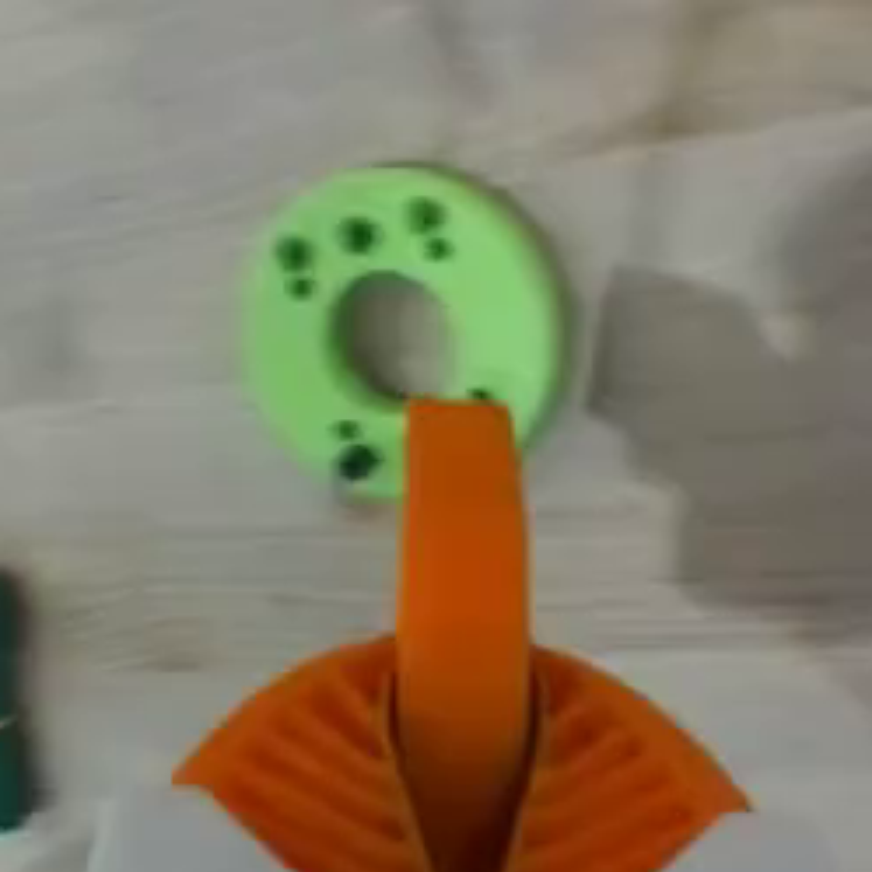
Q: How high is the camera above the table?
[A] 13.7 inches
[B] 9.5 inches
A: [A] 13.7 inches
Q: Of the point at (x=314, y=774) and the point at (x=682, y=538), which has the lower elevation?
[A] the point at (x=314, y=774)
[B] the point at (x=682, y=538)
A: [B] the point at (x=682, y=538)
